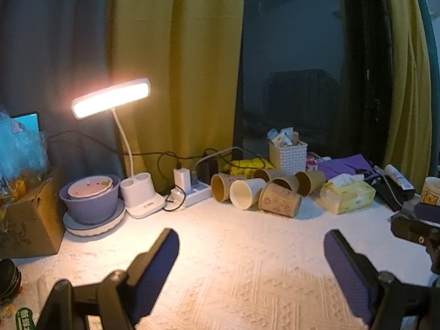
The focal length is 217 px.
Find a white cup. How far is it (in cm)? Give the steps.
Position in the image: (246, 192)
Opposite edges: (248, 179), (248, 209)
Size in pixels = 209 - 179 = 30 px
True size: about 7.3 cm
Distance from the camera = focal length * true size / size in pixels = 217 * 7.3 / 30 = 52.8 cm
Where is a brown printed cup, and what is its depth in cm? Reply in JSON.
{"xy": [279, 200], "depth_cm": 47.8}
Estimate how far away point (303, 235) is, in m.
0.428
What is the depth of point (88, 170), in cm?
47.4
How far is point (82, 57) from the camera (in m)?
0.334
